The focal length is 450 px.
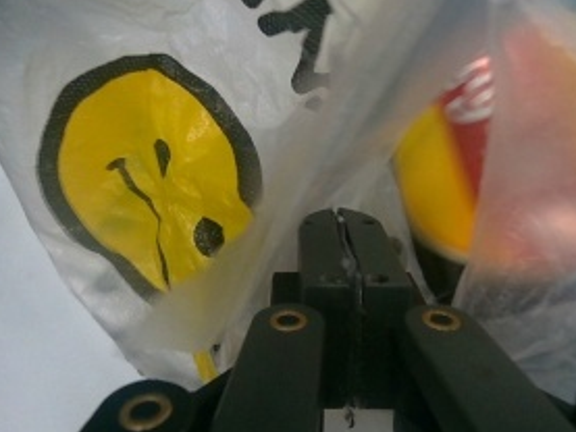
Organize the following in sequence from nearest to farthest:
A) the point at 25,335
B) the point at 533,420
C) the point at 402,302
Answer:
the point at 533,420 < the point at 402,302 < the point at 25,335

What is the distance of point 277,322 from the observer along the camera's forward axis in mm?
71

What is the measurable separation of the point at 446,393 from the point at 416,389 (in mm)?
12

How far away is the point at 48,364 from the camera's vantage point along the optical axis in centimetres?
26.2

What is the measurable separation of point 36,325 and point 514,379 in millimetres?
287

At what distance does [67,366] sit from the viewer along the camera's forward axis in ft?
0.848

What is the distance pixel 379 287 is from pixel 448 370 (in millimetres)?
22

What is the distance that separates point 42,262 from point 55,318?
4.1cm

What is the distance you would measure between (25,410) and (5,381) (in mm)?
24

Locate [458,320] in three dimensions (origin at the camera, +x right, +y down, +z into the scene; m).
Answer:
(0.027, 0.017, 0.071)

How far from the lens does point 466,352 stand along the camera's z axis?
63 millimetres

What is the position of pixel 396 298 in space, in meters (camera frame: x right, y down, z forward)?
(0.019, 0.014, 0.079)

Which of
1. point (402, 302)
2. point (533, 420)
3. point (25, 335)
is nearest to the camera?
point (533, 420)

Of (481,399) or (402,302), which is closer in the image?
(481,399)

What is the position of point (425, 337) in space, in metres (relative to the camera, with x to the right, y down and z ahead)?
(0.020, 0.018, 0.066)

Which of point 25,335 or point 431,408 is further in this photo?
point 25,335

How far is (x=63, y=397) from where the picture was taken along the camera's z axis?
0.824 feet

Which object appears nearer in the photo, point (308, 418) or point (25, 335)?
point (308, 418)

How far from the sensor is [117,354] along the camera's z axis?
10.07 inches

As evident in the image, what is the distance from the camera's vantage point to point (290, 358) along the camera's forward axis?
0.063m

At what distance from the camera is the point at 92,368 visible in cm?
25.5

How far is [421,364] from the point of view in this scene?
0.208 feet
